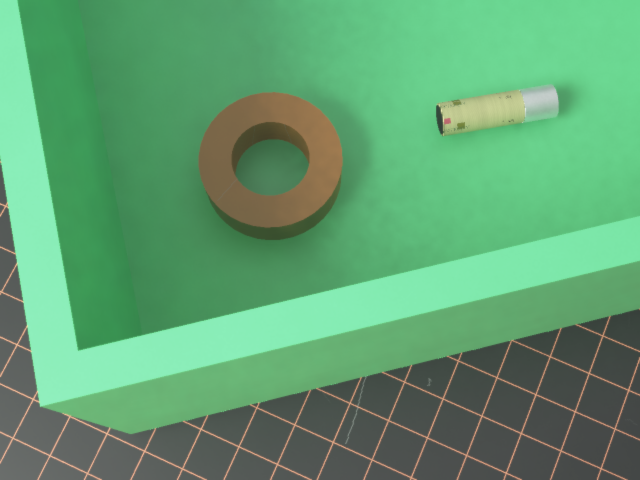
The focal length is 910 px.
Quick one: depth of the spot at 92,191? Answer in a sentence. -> The camera is 332 millimetres from the spot at 92,191.
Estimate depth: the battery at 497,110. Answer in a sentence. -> Its depth is about 381 millimetres.
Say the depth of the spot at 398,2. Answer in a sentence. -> The depth is 410 millimetres.
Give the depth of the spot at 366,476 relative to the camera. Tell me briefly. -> Maybe 358 millimetres.
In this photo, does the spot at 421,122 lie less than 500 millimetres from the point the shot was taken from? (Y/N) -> Y.
